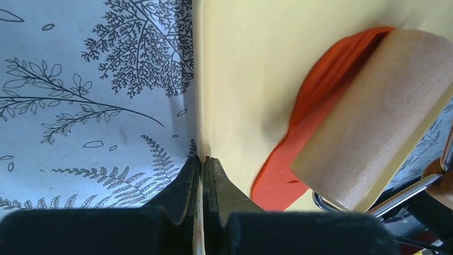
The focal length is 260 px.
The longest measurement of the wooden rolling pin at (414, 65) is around 4 in.
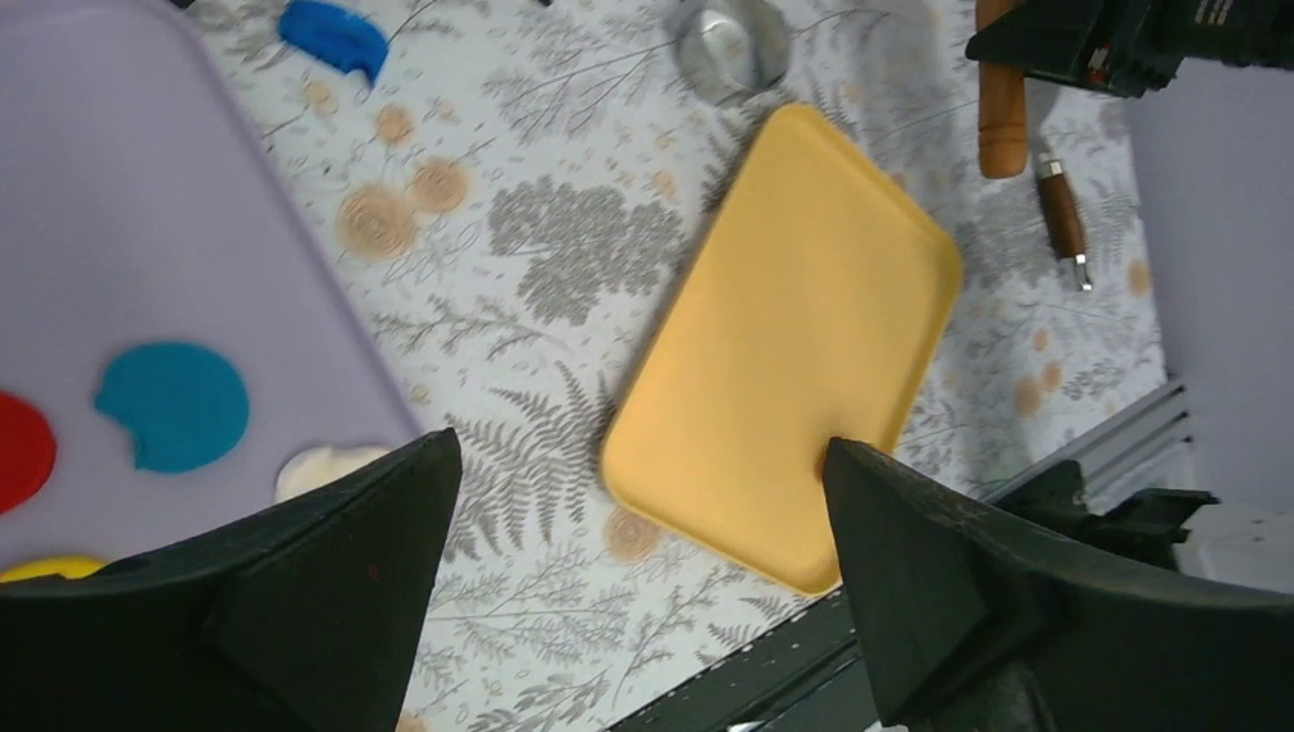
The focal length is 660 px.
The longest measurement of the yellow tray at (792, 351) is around 12 in.
